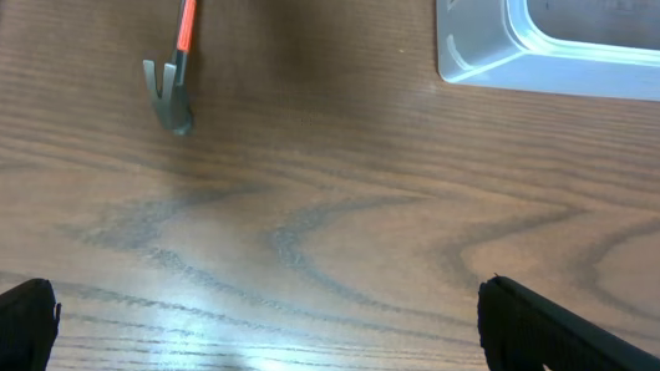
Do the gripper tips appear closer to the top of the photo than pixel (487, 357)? yes
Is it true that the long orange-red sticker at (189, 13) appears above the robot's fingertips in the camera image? yes
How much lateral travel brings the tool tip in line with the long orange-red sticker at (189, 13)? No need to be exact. 5 centimetres left
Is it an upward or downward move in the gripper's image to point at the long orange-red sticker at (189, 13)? up
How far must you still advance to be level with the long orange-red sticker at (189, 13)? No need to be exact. 18 centimetres
